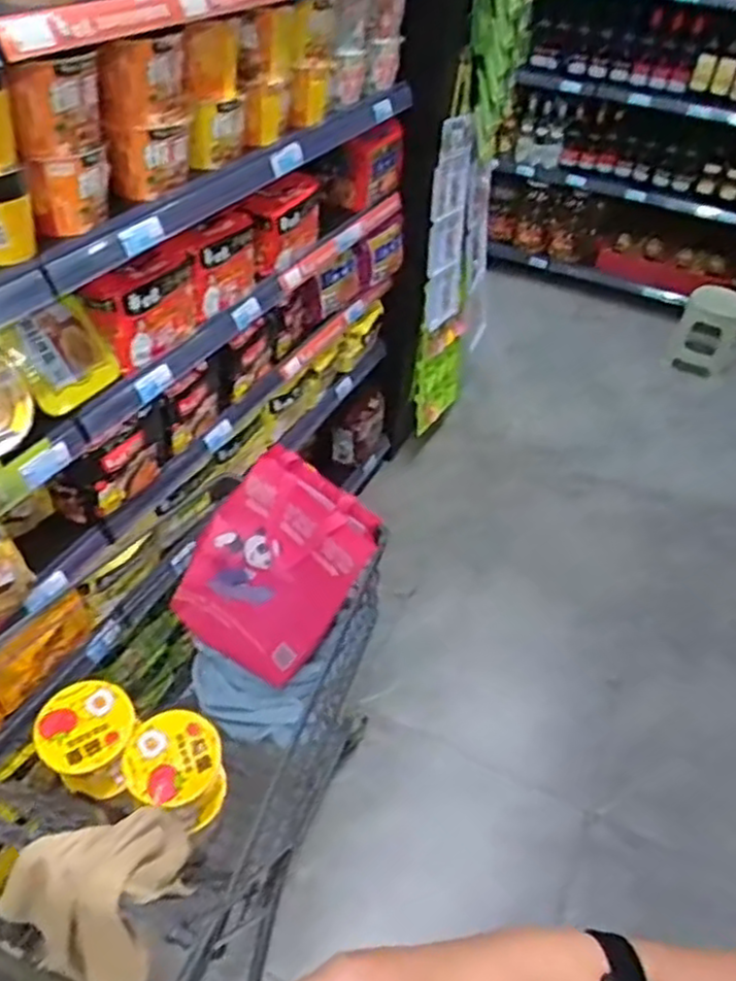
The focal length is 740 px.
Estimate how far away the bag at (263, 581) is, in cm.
128.9
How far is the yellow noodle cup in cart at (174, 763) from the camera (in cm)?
110.1
